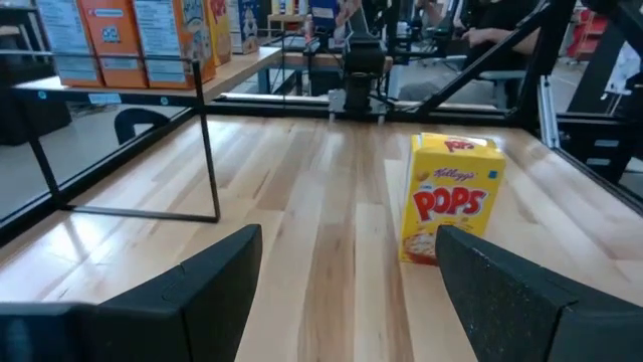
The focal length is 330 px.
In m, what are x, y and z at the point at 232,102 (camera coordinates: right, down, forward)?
(-0.220, -0.199, 0.786)

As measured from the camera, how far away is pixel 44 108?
9.635 feet

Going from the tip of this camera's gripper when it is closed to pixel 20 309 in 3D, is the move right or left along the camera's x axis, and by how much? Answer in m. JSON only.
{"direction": "left", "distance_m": 0.043}

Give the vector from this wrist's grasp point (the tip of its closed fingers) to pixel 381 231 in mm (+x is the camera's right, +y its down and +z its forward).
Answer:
(56, 36, 265)

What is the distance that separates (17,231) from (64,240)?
0.054 metres

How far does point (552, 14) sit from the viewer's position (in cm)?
60.4

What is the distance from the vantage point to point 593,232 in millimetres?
379

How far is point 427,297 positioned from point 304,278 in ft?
0.371

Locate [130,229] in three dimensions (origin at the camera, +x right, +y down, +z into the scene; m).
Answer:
(-0.219, 0.051, 0.366)

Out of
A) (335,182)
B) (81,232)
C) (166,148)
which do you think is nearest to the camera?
(81,232)

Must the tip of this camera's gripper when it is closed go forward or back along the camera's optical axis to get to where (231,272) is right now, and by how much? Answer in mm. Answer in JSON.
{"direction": "back", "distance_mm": 31}

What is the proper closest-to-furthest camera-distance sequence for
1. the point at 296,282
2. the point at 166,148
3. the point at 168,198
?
1. the point at 296,282
2. the point at 168,198
3. the point at 166,148

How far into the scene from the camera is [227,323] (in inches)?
3.10

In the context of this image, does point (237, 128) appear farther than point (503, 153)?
Yes

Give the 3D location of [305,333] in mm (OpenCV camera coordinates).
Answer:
(-14, 117, 255)

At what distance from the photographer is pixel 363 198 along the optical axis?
0.438 meters

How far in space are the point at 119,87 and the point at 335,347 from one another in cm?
32.1

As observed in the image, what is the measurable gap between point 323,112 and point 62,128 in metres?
3.497

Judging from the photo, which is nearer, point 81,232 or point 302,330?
point 302,330

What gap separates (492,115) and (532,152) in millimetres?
166

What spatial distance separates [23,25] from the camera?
3.032 m

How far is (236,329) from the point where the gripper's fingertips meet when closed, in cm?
4.5

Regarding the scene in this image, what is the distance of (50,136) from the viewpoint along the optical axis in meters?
2.934

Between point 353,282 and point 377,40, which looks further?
point 377,40

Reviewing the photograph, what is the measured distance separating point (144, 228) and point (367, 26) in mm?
583

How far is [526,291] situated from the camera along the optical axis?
0.065m

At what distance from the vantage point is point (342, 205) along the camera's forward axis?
421 millimetres
